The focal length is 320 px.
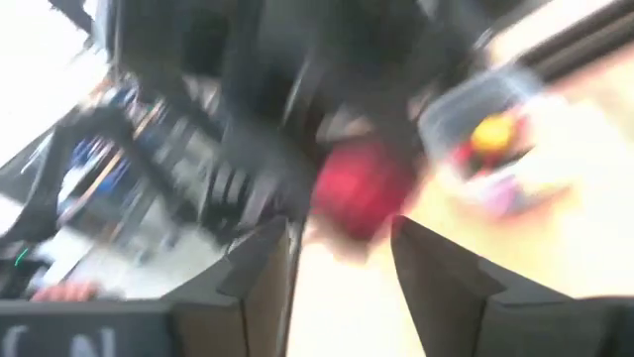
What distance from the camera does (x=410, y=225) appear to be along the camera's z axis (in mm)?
93

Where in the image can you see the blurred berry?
(362, 190)

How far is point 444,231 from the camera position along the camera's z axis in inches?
16.37

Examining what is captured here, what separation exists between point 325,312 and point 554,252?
29.7 cm

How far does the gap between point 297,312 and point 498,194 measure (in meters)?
0.34

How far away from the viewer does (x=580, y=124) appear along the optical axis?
0.38m

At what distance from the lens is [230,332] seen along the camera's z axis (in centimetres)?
5.4

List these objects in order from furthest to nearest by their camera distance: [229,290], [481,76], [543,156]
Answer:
[481,76] > [543,156] > [229,290]

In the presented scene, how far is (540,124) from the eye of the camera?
41.5 centimetres

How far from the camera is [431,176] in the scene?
1.610 ft

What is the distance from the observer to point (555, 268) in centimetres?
30.6

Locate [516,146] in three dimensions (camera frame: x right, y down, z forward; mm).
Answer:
(249, -39, 402)

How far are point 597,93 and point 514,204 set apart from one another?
182 millimetres

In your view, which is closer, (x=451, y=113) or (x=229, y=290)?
(x=229, y=290)

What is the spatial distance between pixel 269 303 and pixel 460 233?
1.225 feet

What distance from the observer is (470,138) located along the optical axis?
1.484 feet

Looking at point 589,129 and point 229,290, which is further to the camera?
point 589,129

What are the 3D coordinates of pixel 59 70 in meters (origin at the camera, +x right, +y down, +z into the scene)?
(-2.090, -0.860, 2.585)
